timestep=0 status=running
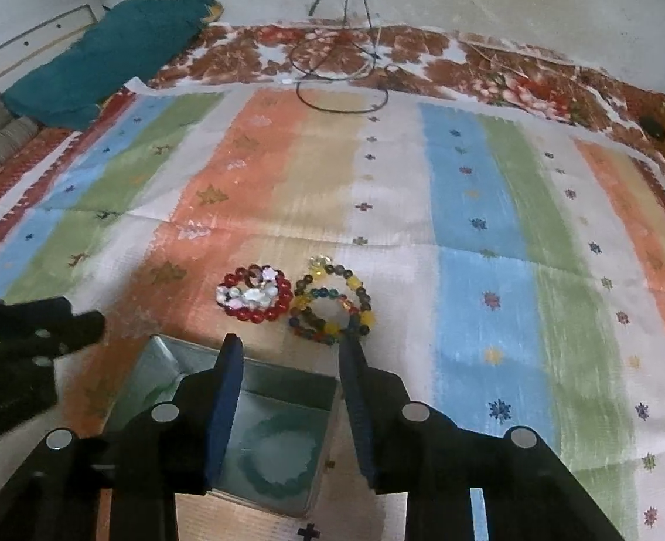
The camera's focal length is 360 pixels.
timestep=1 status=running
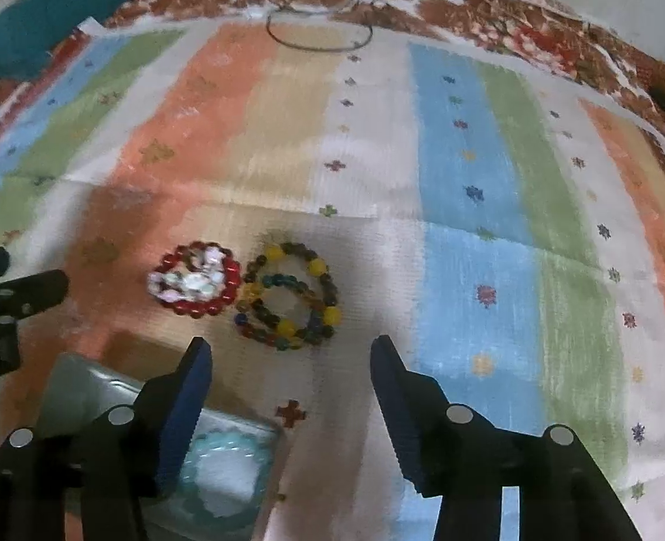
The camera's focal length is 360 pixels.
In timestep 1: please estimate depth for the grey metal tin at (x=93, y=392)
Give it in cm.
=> It's roughly 19.1 centimeters from the lens.
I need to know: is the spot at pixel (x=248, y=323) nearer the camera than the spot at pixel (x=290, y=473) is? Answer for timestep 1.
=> No.
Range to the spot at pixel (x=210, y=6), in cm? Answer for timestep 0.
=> 82.2 centimeters from the camera.
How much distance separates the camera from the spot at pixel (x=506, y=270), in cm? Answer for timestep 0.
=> About 36.3 centimeters from the camera.
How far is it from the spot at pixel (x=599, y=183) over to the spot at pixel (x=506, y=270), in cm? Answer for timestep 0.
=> Roughly 34.8 centimeters.
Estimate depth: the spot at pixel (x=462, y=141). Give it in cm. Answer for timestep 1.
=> Depth: 37.9 centimeters.
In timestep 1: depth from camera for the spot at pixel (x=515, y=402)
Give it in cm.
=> 23.7 centimeters, roughly.
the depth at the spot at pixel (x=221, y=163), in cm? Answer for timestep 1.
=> Roughly 33.3 centimeters.
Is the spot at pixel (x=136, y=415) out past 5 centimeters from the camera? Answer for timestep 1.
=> Yes.
